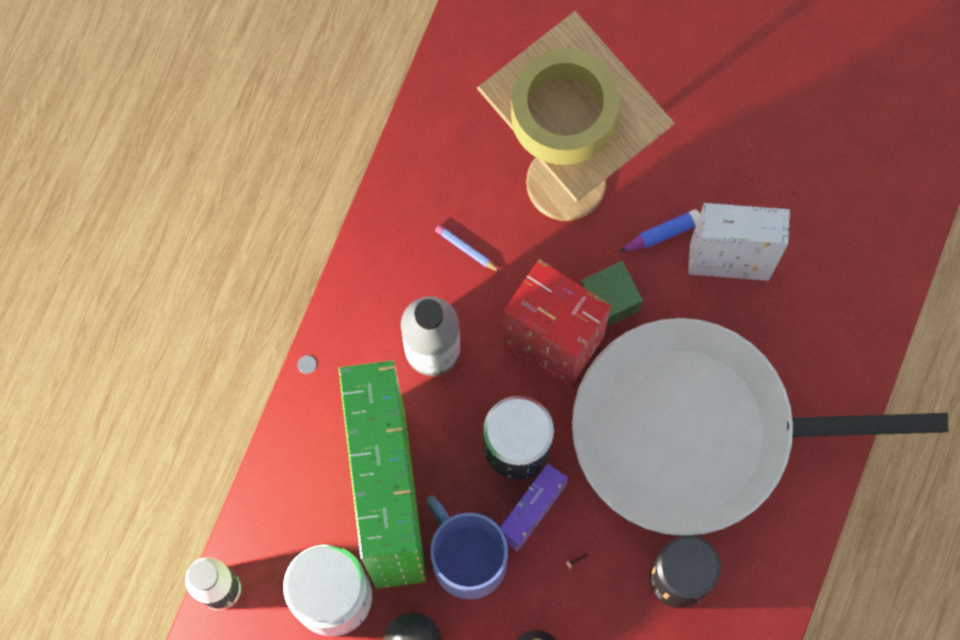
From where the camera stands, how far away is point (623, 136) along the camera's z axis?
2.151 m

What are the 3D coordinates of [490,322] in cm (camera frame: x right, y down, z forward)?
(1.2, 0.3, 239.3)

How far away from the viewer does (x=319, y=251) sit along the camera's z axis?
313.3 cm

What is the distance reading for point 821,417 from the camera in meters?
2.321

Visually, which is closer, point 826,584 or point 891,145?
point 891,145

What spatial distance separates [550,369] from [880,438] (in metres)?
0.878

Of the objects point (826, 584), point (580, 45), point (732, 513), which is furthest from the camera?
point (826, 584)

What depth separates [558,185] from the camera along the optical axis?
242.1cm

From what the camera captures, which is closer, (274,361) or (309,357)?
(309,357)

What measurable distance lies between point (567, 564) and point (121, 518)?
945 millimetres

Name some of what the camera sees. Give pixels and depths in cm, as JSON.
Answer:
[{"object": "pan", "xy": [697, 426], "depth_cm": 236.2}]

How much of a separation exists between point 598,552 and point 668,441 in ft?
0.478

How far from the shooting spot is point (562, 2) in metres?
2.478

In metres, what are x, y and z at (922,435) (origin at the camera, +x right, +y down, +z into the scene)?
(0.637, 0.166, 3.068)

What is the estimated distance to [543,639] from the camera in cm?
221.1

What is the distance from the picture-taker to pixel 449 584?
2227mm

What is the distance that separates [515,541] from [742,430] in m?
0.292

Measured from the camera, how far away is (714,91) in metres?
2.453
